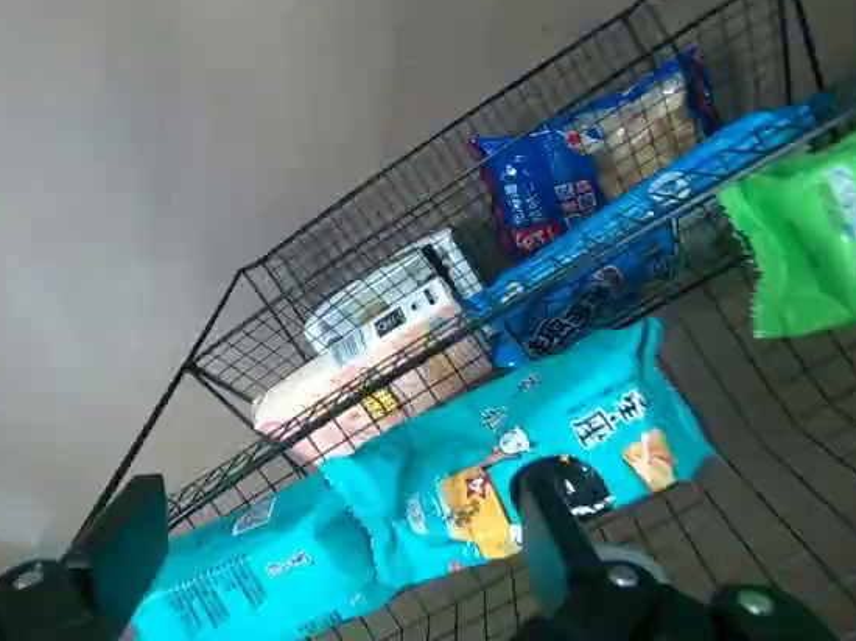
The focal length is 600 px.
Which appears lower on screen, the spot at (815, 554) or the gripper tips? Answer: the spot at (815, 554)
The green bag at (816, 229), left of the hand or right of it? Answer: right
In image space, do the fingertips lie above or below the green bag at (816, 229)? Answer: below
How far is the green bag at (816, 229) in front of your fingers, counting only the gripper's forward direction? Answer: 0.8 in
